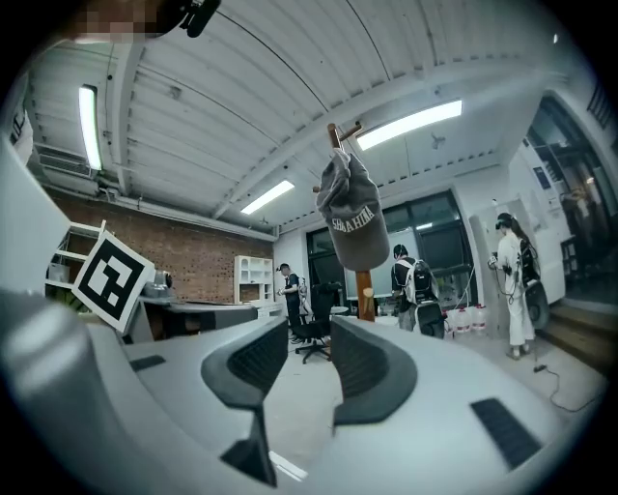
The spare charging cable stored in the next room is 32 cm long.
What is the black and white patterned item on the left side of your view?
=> A square fiducial marker
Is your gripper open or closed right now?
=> Open
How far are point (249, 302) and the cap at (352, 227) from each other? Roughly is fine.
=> It comes to 11 feet.
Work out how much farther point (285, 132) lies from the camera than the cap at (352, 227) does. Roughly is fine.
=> My estimate is 4 feet.
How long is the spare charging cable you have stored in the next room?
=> The spare charging cable is 32 cm long.
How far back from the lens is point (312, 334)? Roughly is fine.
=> Roughly 6 feet from the viewpoint.
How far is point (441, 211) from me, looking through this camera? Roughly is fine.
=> 7 feet from the camera.
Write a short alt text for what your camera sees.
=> Fisheye view past a gripper of a cap hanging on a wooden stand in a white-ceilinged workspace with people in the background.
